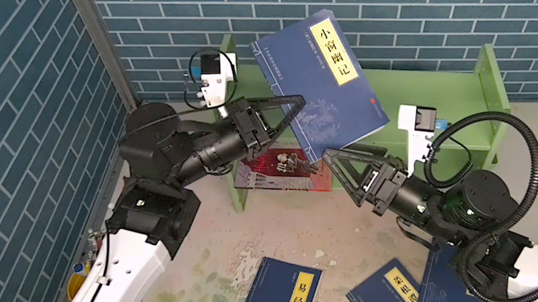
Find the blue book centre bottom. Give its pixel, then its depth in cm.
(387, 300), 88.6 cm
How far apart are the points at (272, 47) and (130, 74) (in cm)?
74.5
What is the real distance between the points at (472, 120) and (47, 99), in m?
0.836
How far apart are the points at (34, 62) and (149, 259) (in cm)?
60.2
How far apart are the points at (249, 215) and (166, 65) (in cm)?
48.2
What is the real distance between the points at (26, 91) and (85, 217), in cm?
34.4
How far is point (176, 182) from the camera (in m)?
0.522
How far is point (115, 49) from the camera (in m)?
1.136
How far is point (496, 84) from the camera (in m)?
0.776
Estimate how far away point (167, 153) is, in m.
0.497
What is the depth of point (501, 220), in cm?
48.9
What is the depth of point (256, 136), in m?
0.580
